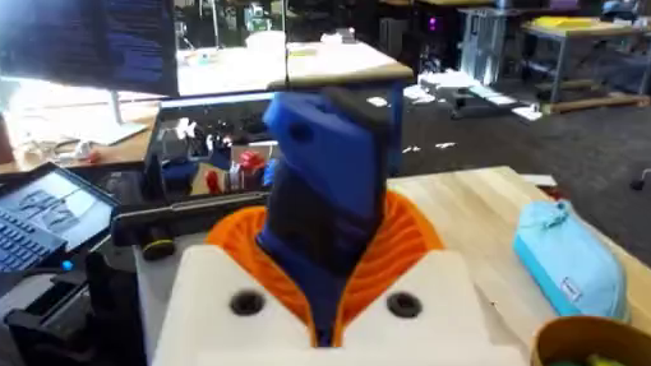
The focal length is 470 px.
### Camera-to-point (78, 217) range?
Maybe 0.81 meters.

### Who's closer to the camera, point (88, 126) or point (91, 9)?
Looks like point (91, 9).

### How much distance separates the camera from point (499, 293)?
0.65 meters, roughly.

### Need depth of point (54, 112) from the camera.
Roughly 1.64 meters from the viewpoint.

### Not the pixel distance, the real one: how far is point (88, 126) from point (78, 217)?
Estimated: 0.80 meters.

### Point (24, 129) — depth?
I'd estimate 1.50 meters.

